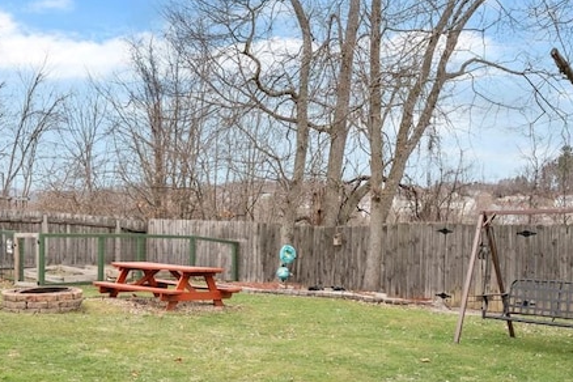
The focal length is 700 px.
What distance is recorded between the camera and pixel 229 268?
17901 millimetres

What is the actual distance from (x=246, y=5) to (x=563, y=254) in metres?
8.62

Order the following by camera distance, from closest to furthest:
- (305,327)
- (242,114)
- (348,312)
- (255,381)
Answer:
(255,381)
(305,327)
(348,312)
(242,114)

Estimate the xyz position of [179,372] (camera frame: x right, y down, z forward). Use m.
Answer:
(-0.97, 1.65, 6.26)

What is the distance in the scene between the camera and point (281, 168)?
19031 millimetres

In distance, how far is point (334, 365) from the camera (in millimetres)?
7017

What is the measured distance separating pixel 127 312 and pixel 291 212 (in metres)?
7.35

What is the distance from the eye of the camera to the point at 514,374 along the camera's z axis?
7.04 metres

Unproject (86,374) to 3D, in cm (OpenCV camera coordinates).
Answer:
(-172, 158, 590)

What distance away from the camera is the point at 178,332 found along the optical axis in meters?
8.72

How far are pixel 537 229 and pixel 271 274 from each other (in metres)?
6.78

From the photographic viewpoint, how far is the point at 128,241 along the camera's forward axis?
19.2 metres

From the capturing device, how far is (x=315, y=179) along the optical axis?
19.8 metres

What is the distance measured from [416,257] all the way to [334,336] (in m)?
6.52

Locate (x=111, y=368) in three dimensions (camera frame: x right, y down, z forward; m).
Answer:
(-1.59, 1.61, 6.23)

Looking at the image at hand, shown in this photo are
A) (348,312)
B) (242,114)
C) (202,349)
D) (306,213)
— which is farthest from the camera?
(306,213)

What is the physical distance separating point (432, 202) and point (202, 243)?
264 inches

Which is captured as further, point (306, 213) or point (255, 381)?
point (306, 213)

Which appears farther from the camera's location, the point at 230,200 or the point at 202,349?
the point at 230,200

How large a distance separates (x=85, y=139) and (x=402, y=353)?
836 inches

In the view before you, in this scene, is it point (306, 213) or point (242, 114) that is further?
point (306, 213)

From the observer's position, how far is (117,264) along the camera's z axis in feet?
39.1

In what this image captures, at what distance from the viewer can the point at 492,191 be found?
70.6ft
